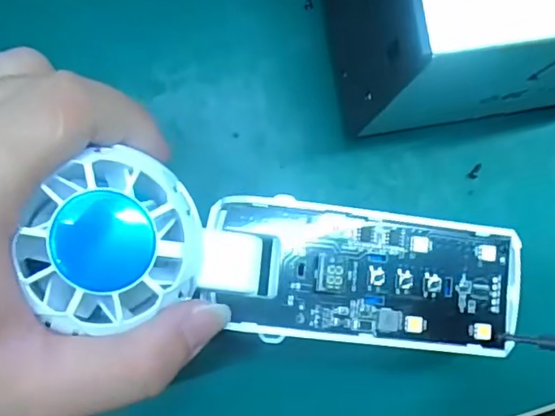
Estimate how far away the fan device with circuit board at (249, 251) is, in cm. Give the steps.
Endpoints: (15, 235), (521, 264)
Real size ≈ 16.5 cm
Size in the image = √((521 − 15)² + (264 − 235)²) = 507 px
Focal length ≈ 560 px
Depth = focal length × real size ÷ size in the image = 560 × 16.5 ÷ 507 = 18.2 cm
